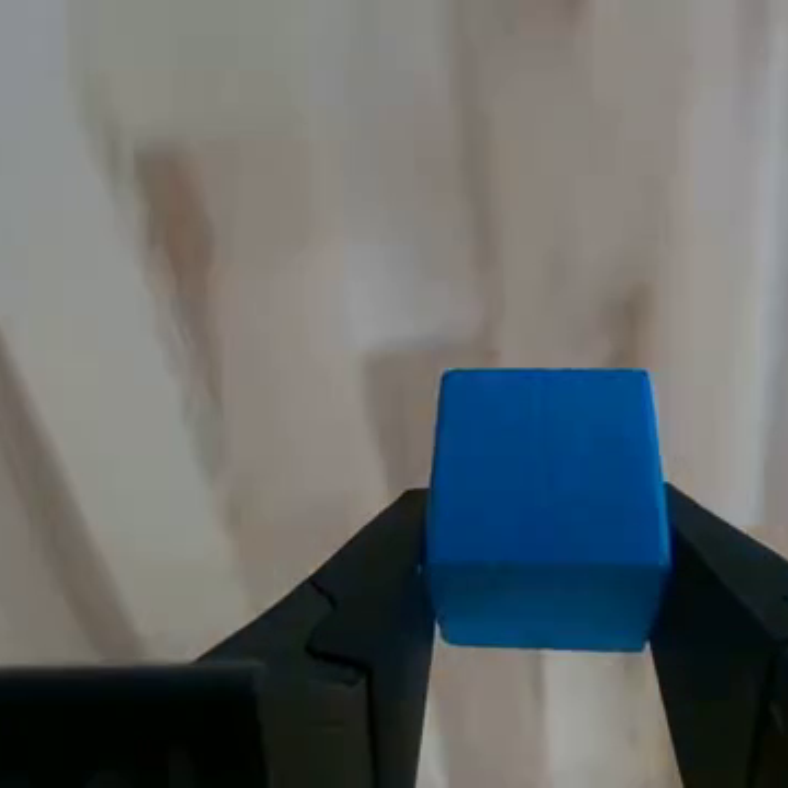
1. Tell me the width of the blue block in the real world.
Best guess: 2.9 cm.
